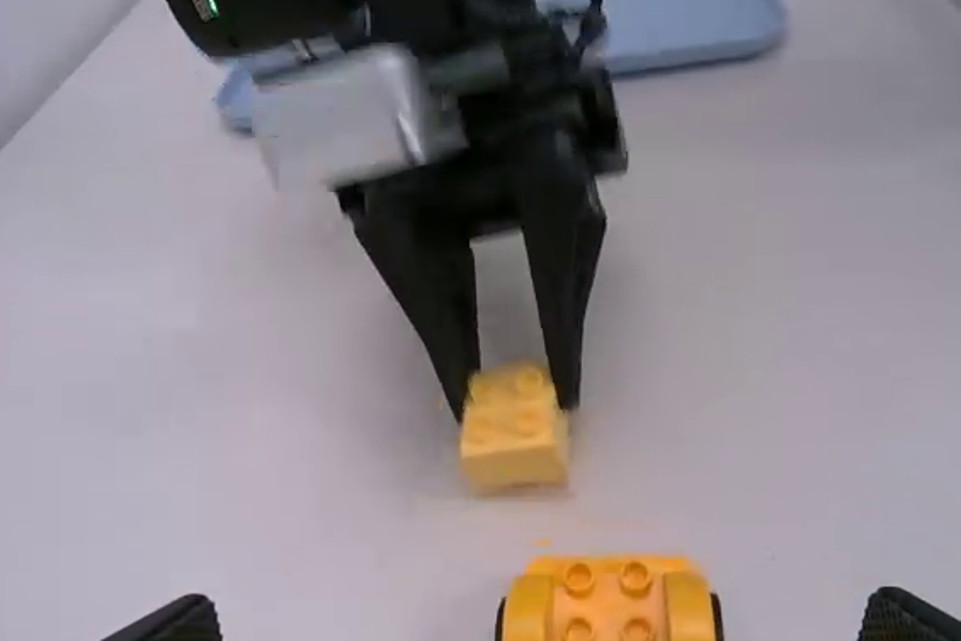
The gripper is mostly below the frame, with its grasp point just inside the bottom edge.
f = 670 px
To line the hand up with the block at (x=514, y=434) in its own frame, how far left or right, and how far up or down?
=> Left 0.8 cm, down 3.5 cm.
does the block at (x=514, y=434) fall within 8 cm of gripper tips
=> No.
